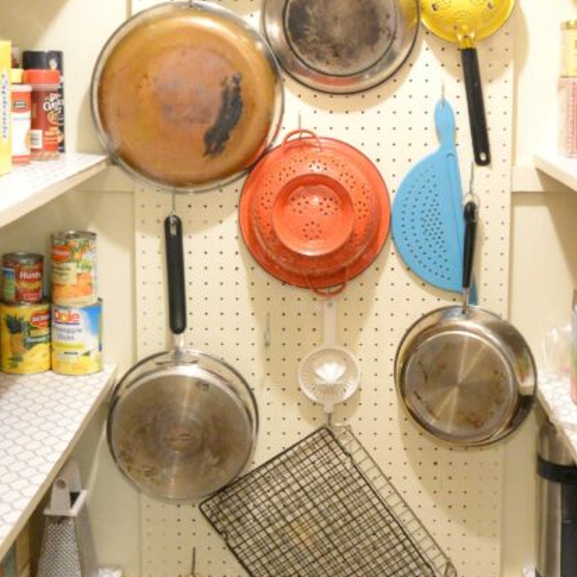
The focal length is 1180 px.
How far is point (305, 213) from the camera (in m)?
2.12
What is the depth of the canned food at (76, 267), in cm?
212.9
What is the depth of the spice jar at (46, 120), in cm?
198.0
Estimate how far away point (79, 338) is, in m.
2.13
